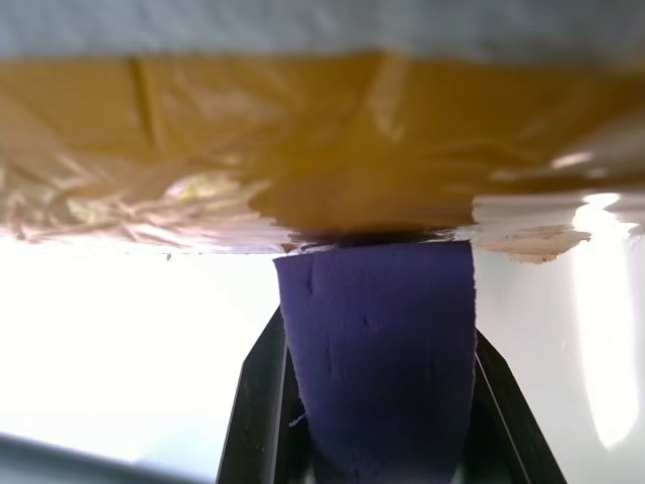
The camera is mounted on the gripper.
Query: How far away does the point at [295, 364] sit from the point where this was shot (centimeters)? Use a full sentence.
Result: Measured from the camera, the point at [295, 364] is 6.1 centimeters away.
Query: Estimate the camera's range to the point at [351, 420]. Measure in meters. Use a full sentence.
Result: The distance between the lens and the point at [351, 420] is 0.060 meters.
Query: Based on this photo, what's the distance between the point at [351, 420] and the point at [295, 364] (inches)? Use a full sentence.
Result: A string stretched from the point at [351, 420] to the point at [295, 364] would measure 0.5 inches.
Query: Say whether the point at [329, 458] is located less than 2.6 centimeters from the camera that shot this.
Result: No.
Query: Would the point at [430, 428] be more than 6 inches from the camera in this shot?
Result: No.
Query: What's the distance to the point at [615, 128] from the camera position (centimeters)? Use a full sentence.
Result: The estimated depth of the point at [615, 128] from the camera is 3.9 centimeters.
